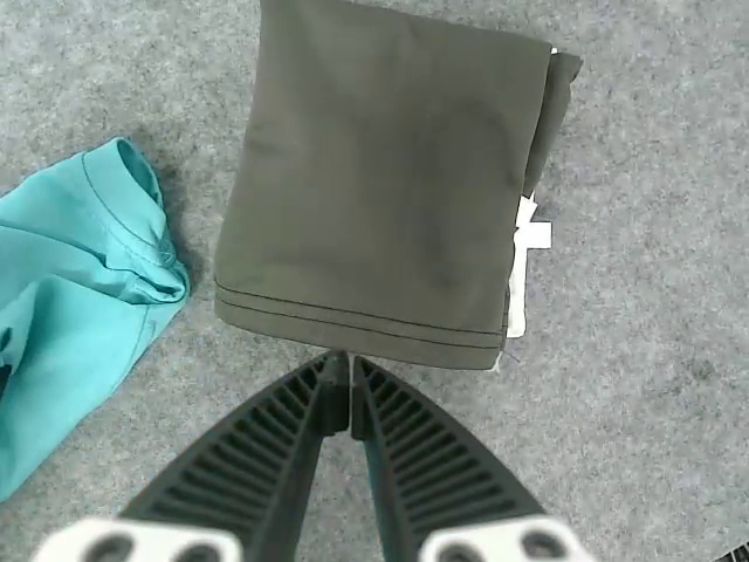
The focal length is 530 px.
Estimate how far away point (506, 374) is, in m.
0.300
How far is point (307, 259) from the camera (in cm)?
25.3
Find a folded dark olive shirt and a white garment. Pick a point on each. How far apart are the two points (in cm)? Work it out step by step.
Folded dark olive shirt: pixel (385, 176), depth: about 25.6 cm
White garment: pixel (522, 253), depth: about 27.4 cm
Difference across the image: about 8.0 cm
Depth difference = 27.4 - 25.6 = 1.8 cm
Straight-line distance = sqrt(difference across the image^2 + depth difference^2) = sqrt(8.0^2 + 1.8^2) = 8.2 cm
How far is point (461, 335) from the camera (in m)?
0.254
